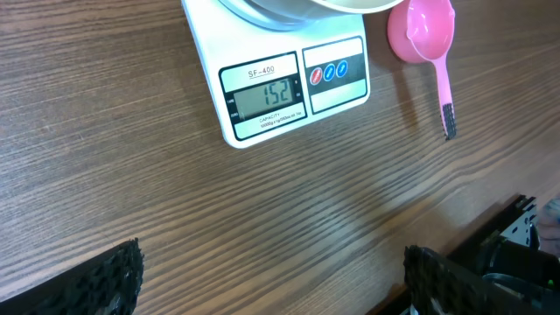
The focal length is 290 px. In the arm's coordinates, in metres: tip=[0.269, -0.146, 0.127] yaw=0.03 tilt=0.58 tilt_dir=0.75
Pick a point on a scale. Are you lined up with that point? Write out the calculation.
Scale: at (286, 69)
Spot straight below the gripper: (200, 187)
Gap right in the picture ~ 0.064 m
Gap up in the picture ~ 0.092 m
Picture right, in the arm's axes = (cos(yaw), sin(yaw)) = (cos(0.03), sin(0.03)) = (1.000, 0.030)
Picture up, in the arm's axes = (-sin(yaw), cos(yaw)) = (-0.030, 1.000)
Move = gap right * picture right + gap up * picture up = 0.064 * (1.000, 0.030) + 0.092 * (-0.030, 1.000) = (0.061, 0.094) m
Target = tip + move = (0.269, -0.146) + (0.061, 0.094) = (0.330, -0.052) m
Distance to move = sqrt(0.061**2 + 0.094**2) = 0.112 m
Lined up (within 0.02 m)? 0.112 >= 0.02, so no
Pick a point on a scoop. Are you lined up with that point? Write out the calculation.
Scoop: at (421, 29)
Spot straight below the gripper: (200, 187)
Gap right in the picture ~ 0.234 m
Gap up in the picture ~ 0.156 m
Picture right, in the arm's axes = (cos(yaw), sin(yaw)) = (cos(0.03), sin(0.03)) = (1.000, 0.030)
Picture up, in the arm's axes = (-sin(yaw), cos(yaw)) = (-0.030, 1.000)
Move = gap right * picture right + gap up * picture up = 0.234 * (1.000, 0.030) + 0.156 * (-0.030, 1.000) = (0.229, 0.163) m
Target = tip + move = (0.269, -0.146) + (0.229, 0.163) = (0.498, 0.017) m
Distance to move = sqrt(0.229**2 + 0.163**2) = 0.281 m
Lined up (within 0.02 m)? 0.281 >= 0.02, so no
